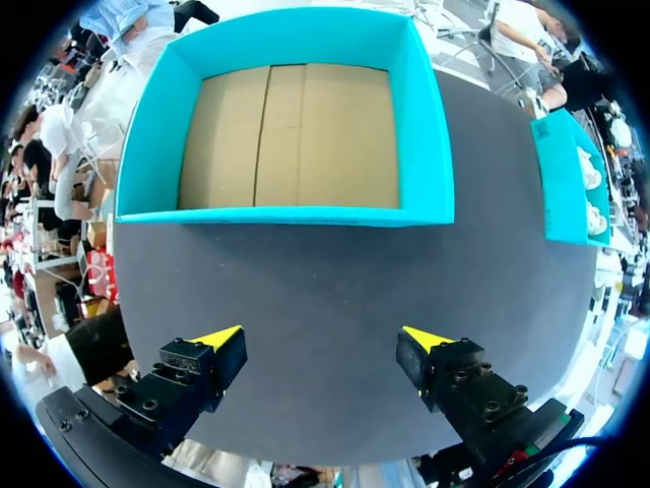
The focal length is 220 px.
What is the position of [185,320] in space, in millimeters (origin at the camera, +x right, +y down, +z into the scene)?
(-256, 133, 325)

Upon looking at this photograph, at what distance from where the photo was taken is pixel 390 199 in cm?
29.8

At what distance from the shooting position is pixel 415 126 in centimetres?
21.3

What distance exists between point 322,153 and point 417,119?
0.474ft

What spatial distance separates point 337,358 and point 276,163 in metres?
0.32

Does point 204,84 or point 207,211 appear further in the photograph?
point 204,84

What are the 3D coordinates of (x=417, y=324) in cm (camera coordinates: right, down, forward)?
(15.9, 12.7, 32.0)

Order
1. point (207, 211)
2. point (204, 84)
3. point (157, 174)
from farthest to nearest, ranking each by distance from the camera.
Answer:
point (204, 84) → point (157, 174) → point (207, 211)

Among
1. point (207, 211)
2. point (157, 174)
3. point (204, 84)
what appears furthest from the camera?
point (204, 84)

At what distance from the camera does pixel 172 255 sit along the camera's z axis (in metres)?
0.31

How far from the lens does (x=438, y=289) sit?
12.35 inches

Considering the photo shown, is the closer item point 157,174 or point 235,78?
point 157,174

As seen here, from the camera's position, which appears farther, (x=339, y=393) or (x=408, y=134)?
(x=339, y=393)

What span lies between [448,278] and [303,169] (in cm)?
28.8

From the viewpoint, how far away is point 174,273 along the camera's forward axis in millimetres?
317

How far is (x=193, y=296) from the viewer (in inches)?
12.60

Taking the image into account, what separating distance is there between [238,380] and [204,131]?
0.46 metres

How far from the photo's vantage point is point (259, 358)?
328 millimetres

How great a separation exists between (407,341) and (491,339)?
1.359ft

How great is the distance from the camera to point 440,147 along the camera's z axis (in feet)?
0.55

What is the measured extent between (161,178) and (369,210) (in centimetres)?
30.4

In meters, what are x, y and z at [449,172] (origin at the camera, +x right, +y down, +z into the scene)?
(0.115, -0.070, 0.163)

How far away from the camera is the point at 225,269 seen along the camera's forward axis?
31.4cm
